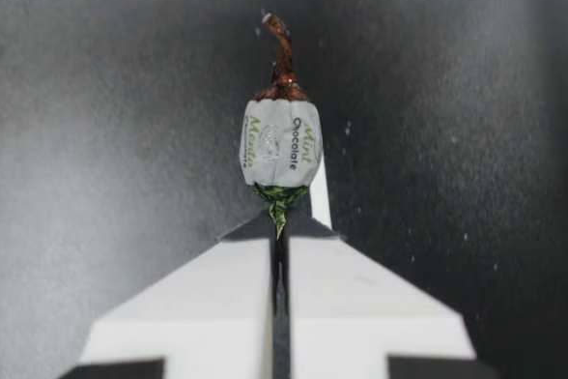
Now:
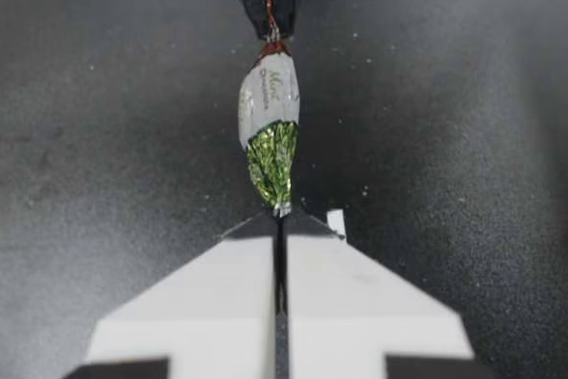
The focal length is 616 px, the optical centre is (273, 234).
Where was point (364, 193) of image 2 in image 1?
[347, 131]
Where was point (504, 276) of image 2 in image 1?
[495, 226]
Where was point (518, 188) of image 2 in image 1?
[515, 127]
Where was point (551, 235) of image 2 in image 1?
[547, 182]
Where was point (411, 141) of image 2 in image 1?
[400, 69]
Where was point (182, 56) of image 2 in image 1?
out of view
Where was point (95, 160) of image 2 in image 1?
[42, 87]
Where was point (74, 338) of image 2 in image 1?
[34, 293]
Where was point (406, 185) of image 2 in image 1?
[393, 121]
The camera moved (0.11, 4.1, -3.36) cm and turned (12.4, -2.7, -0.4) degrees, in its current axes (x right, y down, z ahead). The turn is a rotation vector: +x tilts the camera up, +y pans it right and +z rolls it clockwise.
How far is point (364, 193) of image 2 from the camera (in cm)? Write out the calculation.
In image 1: (347, 131)
Lens distortion: small
Without the rotation = (347, 131) rotated by (-12.4, 2.7, 0.4) degrees = (376, 266)
Disparity in y = 266 - 193 = 73 px
Pixels from centre = 266 - 234 = 32 px
Depth = (focal length * move down - pixels from centre * move ahead) / disparity = (616 * 4.1 - 32 * (-3.36)) / 73 = (2525.6 - (-107.52)) / 73 = 2633.12 / 73 = 36.1 cm
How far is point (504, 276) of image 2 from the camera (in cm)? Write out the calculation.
In image 1: (495, 226)
Lens distortion: small
Without the rotation = (495, 226) rotated by (-12.4, 2.7, 0.4) degrees = (533, 364)
Disparity in y = 364 - 276 = 88 px
Pixels from centre = 364 - 234 = 130 px
Depth = (focal length * move down - pixels from centre * move ahead) / disparity = (616 * 4.1 - 130 * (-3.36)) / 88 = (2525.6 - (-436.8)) / 88 = 2962.4 / 88 = 33.7 cm
